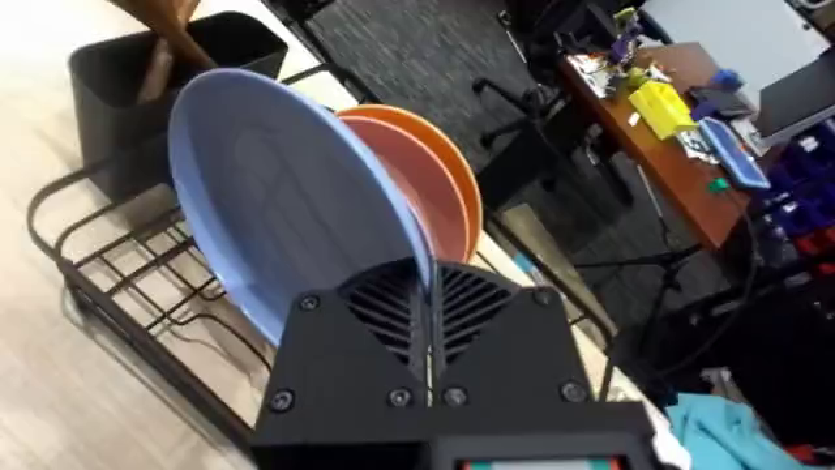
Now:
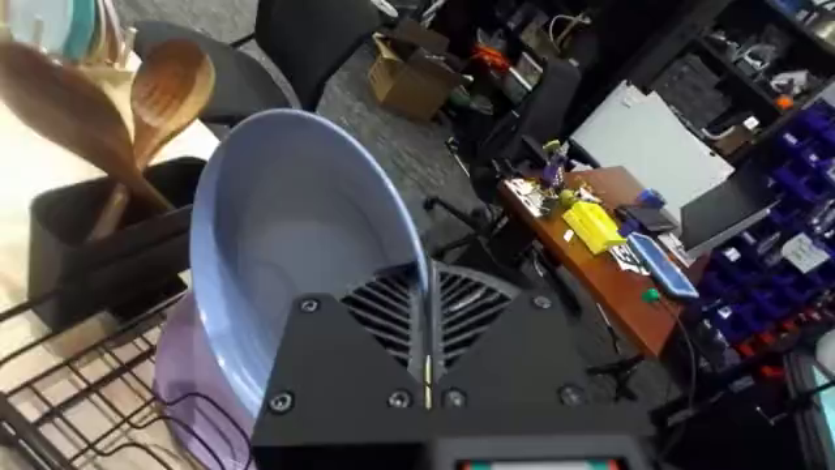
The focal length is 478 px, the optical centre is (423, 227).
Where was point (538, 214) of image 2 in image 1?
[602, 95]
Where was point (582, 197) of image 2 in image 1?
[652, 77]
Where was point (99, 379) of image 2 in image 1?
[166, 251]
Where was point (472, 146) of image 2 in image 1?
[524, 23]
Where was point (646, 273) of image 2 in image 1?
[715, 162]
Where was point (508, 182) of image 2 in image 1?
[571, 58]
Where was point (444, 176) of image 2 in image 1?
[494, 56]
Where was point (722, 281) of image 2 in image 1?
[791, 173]
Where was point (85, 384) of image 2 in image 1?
[153, 256]
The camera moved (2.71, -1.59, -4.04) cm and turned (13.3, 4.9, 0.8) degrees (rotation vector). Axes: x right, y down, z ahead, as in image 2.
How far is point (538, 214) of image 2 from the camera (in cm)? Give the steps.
Same point in image 1: (602, 95)
Lens distortion: small
Without the rotation = (602, 95) rotated by (-13.3, -4.9, -0.8) degrees = (550, 209)
Parallax in x = 550 − 538 = 12 px
Pixels from centre = 550 − 423 = 127 px
Depth = (focal length × move right − pixels from centre × move ahead) ÷ parallax = (478 × 2.71 − 127 × (-4.04)) ÷ 12 = (1295.38 − (-513.08)) ÷ 12 = 1808.46 ÷ 12 = 150.7 cm
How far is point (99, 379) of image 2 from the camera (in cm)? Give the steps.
Same point in image 1: (166, 251)
Lens distortion: small
Without the rotation = (166, 251) rotated by (-13.3, -4.9, -0.8) degrees = (99, 375)
Parallax in y = 375 − 379 = -4 px, too small to triangulate
Depth by eye ≈ 38.4 cm
